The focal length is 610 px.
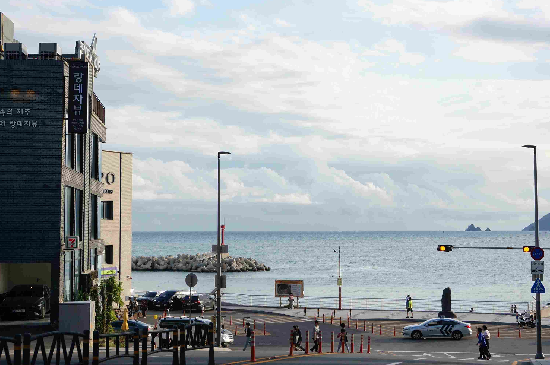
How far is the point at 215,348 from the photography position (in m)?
31.2

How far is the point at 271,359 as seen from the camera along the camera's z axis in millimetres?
21494

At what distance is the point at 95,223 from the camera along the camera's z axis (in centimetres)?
3714

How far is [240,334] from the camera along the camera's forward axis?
40646mm

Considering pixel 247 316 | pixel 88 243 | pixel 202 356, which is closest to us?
pixel 202 356

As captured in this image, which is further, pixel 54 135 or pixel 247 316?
pixel 247 316

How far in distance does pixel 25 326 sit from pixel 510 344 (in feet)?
87.1

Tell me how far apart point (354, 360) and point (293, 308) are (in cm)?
3753

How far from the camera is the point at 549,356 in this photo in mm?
30781

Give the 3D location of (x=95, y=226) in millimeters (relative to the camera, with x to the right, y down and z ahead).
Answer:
(-10764, 2625, 37080)

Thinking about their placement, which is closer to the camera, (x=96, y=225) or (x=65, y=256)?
(x=65, y=256)

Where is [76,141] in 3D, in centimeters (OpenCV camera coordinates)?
(-1007, -208, 3148)

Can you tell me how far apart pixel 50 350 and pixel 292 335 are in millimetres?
17955

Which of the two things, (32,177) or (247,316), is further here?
(247,316)

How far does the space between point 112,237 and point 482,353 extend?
34.5 meters

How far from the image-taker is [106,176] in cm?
5303

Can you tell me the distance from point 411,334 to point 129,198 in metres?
28.7

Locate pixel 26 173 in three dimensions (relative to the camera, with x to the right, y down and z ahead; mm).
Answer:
(-10968, -381, 27372)

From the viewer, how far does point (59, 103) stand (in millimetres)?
27500

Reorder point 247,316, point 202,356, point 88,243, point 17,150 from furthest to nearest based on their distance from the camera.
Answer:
point 247,316
point 88,243
point 17,150
point 202,356

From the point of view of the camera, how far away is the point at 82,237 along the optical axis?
3275 centimetres

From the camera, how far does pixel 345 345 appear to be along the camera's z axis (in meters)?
33.7

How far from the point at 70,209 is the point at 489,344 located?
21.7 metres
